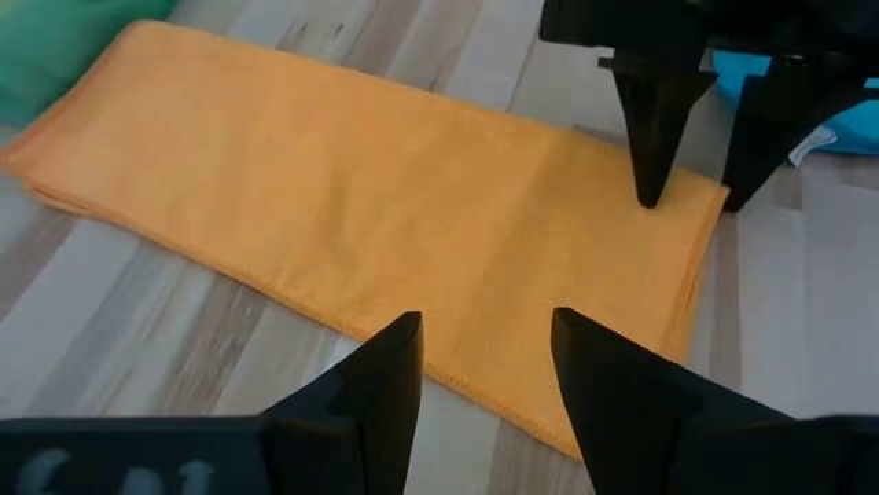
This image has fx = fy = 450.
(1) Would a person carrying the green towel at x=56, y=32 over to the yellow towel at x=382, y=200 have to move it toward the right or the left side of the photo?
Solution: right
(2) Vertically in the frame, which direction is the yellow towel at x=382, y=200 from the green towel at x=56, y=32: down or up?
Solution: down
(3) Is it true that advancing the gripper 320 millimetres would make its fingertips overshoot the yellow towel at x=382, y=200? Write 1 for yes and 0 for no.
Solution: 1
